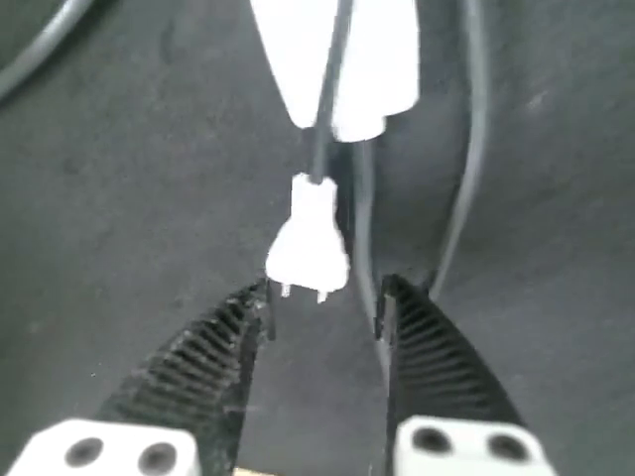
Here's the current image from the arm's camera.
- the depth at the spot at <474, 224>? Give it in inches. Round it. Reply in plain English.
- Relative to the camera, the spot at <474, 224> sits at a depth of 5 in.
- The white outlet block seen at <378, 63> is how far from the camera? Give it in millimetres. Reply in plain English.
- The white outlet block seen at <378, 63> sits 100 mm from the camera.
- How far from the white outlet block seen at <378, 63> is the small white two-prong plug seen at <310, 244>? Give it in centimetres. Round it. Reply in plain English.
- The small white two-prong plug seen at <310, 244> and the white outlet block seen at <378, 63> are 5 cm apart.
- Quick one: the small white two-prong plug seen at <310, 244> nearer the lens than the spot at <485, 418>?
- No
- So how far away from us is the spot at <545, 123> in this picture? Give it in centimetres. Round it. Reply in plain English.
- The spot at <545, 123> sits 12 cm from the camera.
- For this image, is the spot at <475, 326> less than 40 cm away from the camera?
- Yes
